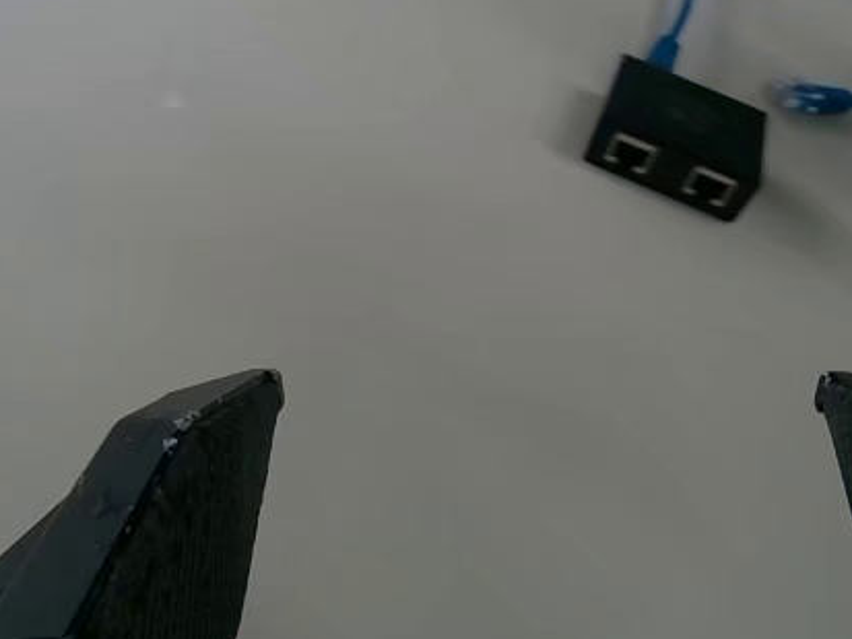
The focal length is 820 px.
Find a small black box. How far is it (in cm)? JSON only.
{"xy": [669, 132], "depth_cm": 23.5}
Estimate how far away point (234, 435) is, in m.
0.083
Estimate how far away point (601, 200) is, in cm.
23.3
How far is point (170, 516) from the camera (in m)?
0.068
